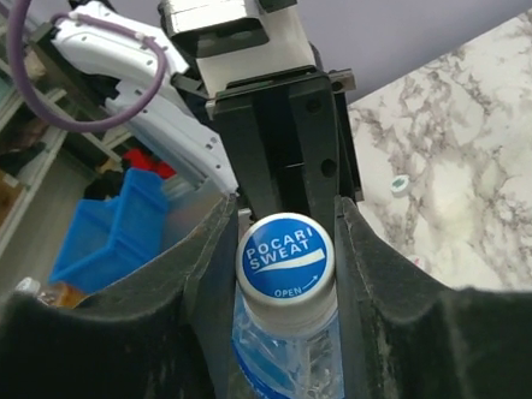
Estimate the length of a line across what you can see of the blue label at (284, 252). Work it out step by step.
Actual size ~ 2.2 cm
Edges: (284, 219), (284, 298)
Size in pixels = 298 - 219 = 79 px
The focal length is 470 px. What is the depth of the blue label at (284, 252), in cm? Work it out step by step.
Depth = focal length * actual size / size in pixels = 470 * 2.2 / 79 = 13.1 cm
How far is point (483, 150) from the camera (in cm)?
61.3
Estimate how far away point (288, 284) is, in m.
0.12
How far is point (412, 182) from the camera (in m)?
0.65
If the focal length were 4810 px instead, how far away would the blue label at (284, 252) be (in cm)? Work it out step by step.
Depth = focal length * actual size / size in pixels = 4810 * 2.2 / 79 = 133.9 cm
